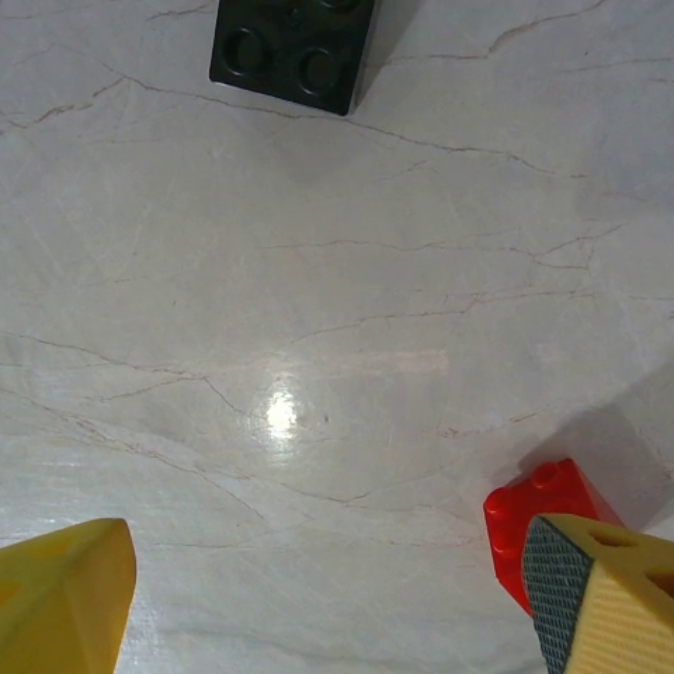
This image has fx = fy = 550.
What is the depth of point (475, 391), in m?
0.162
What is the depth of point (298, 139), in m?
0.140
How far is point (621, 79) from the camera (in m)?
0.126
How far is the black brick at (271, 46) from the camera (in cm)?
11.2
